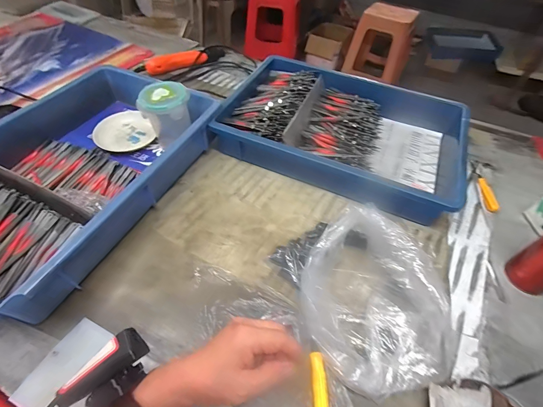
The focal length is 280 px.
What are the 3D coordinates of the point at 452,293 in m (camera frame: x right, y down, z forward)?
(0.254, 0.127, 0.397)

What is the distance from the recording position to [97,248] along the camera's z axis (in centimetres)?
36.8

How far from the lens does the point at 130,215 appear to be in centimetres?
40.5

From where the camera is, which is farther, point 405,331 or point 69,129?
point 69,129

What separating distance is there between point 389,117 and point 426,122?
0.249 feet

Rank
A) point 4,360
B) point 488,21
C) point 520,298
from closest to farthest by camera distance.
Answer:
point 4,360, point 520,298, point 488,21

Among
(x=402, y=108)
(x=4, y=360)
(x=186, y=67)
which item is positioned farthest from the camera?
(x=186, y=67)

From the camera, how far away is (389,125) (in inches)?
24.54

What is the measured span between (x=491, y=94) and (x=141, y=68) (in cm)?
222.4

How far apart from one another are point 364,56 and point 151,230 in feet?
6.761

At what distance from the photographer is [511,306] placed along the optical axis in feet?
1.272

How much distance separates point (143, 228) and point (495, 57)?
239.5cm

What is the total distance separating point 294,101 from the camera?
0.542 m

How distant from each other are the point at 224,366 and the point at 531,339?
39.4 centimetres

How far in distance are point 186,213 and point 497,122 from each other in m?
2.323

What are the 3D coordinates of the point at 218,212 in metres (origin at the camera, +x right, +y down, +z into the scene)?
(-0.087, 0.015, 0.465)

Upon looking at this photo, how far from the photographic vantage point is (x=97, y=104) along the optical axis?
1.893 feet

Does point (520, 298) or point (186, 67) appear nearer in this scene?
point (520, 298)

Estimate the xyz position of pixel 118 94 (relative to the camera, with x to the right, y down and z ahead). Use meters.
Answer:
(-0.330, -0.235, 0.609)

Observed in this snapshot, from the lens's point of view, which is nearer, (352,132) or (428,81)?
(352,132)

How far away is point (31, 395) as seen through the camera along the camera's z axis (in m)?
0.298

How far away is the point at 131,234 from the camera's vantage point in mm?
427

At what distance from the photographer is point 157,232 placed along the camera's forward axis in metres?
0.426
